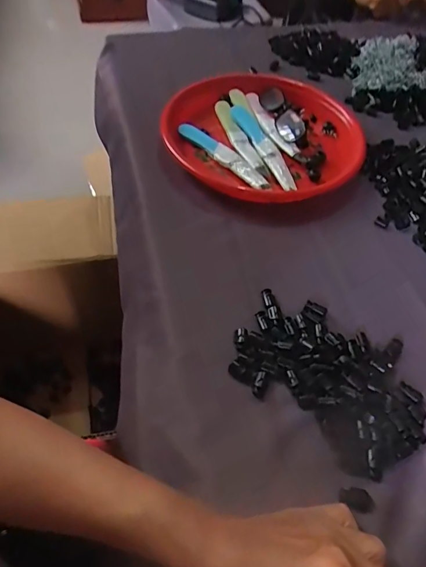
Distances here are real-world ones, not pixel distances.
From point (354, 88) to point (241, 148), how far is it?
26.2 centimetres

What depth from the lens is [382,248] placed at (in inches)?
19.93

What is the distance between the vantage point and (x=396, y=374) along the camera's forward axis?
378 mm

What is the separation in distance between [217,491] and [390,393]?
16.6cm

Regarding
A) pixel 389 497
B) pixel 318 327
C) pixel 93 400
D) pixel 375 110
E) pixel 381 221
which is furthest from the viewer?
pixel 93 400

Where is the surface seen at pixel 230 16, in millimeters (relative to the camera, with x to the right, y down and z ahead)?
(56, -842, 1354)

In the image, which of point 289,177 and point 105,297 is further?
point 105,297

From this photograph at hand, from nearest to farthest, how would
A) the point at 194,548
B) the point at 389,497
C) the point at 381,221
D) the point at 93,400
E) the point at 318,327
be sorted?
the point at 194,548 < the point at 389,497 < the point at 318,327 < the point at 381,221 < the point at 93,400

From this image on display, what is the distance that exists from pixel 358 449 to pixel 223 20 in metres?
1.38

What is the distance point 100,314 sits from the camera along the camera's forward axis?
2.653ft

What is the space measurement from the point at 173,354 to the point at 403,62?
61.4 centimetres

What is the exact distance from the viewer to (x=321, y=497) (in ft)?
1.02

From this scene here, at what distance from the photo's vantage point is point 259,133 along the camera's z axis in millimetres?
560

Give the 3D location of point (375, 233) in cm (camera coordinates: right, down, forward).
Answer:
(19.0, -5.8, 50.1)

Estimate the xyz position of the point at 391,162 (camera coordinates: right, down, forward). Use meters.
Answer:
(0.229, -0.155, 0.551)

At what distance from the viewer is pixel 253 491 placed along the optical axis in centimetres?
31.4

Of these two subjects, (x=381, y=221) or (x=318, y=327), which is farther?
(x=381, y=221)

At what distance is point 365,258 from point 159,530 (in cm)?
37.5

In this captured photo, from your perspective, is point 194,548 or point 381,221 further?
point 381,221

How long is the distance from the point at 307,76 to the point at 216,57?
0.36 metres

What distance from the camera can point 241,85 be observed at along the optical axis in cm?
61.7

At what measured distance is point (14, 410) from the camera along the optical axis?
30.8cm

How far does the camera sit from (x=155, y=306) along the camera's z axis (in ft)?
1.37
